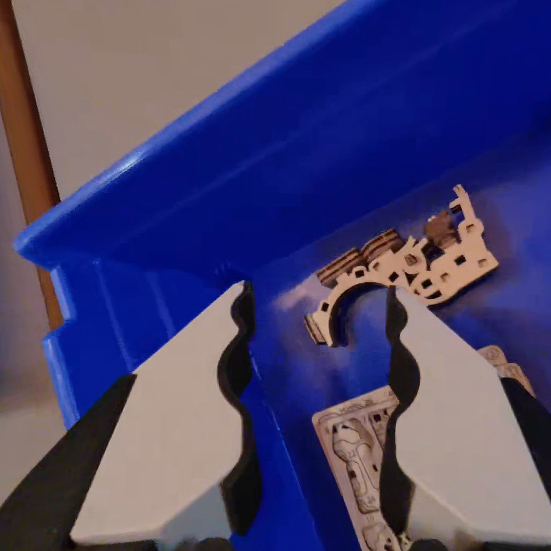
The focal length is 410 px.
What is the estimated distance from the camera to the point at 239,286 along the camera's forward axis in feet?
0.43

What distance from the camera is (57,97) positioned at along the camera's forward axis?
308 millimetres

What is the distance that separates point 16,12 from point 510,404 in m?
0.39

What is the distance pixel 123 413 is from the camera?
0.09 meters

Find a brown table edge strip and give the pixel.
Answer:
(0, 62)

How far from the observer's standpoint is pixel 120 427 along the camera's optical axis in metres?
0.08

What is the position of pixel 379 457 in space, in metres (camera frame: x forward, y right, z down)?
(0.168, 0.047, 0.082)

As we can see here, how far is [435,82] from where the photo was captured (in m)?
0.13

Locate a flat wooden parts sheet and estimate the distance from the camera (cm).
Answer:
(355, 463), 17.2 cm

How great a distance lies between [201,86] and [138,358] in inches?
6.57

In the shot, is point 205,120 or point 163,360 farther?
point 205,120

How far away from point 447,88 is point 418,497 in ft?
0.42

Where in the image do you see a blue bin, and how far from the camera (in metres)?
[394,115], 0.143 metres

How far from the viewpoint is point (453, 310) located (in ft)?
0.58

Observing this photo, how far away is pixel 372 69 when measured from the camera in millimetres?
124

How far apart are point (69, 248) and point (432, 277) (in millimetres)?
140

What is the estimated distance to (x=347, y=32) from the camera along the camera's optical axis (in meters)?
0.11

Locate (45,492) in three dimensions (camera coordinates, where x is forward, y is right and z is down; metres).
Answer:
(0.069, -0.037, 0.037)
